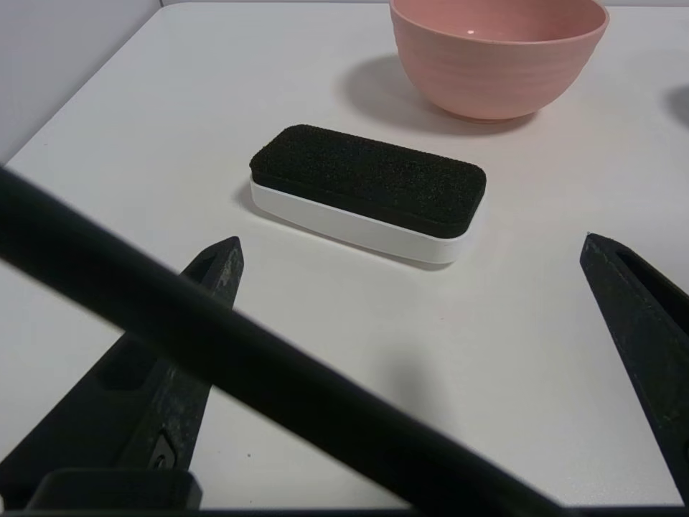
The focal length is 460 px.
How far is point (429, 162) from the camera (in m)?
0.25
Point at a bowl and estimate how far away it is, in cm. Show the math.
Pixel: (494, 54)
Edge pixels: (400, 60), (587, 60)
Apparent size = 587 − 400 = 187 px
Real size ≈ 12.1 cm
Depth = focal length × real size / apparent size = 460 × 12.1 / 187 = 29.8 cm
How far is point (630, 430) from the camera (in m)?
0.18
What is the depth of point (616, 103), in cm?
37.3
